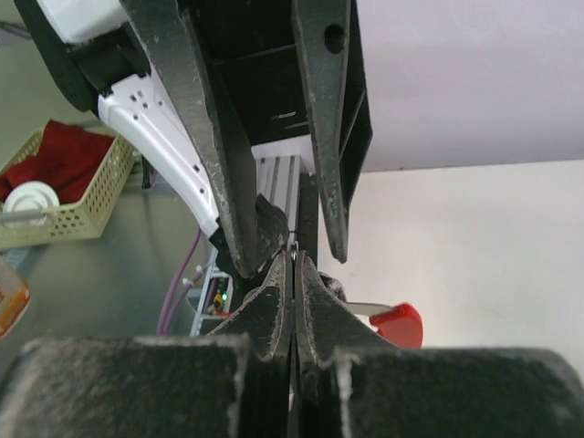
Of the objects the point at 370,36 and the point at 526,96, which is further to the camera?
the point at 526,96

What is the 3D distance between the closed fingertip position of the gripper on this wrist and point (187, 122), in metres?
0.067

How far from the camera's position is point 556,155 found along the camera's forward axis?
2.386 ft

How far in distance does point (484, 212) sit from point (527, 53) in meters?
0.259

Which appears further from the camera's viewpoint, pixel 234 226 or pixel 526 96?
pixel 526 96

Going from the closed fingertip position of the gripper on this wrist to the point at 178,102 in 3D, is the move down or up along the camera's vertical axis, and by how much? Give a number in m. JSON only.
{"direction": "up", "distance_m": 0.061}

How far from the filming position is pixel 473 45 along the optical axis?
1.987ft

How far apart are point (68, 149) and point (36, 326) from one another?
36.5 centimetres

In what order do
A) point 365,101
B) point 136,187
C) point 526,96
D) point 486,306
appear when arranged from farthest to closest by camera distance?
1. point 136,187
2. point 526,96
3. point 486,306
4. point 365,101

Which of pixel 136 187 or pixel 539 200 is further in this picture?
pixel 136 187

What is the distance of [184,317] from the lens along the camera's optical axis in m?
0.540

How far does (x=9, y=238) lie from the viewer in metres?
0.662

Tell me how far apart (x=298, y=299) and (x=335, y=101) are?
7.6 centimetres

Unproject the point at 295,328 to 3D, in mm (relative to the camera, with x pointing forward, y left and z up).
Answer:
(83, -1, -23)

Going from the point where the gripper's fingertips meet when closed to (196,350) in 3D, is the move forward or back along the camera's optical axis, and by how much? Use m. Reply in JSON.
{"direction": "back", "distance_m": 0.116}

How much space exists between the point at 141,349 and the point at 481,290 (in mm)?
549

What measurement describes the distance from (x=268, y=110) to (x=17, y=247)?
27.07 inches

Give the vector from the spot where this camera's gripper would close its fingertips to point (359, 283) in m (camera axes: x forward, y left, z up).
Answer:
(0.396, -0.094, -0.072)

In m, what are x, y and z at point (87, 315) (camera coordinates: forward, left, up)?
(0.562, 0.292, -0.137)

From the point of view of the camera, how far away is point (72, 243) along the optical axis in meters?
0.677

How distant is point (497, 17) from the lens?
57.6 cm

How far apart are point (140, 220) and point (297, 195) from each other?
281mm

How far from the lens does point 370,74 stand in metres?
0.650

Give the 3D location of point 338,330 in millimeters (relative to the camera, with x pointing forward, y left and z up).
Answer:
(80, -9, -23)

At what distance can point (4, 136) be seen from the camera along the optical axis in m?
0.908

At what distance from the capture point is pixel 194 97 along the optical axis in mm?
147

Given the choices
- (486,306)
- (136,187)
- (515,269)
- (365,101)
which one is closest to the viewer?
(365,101)
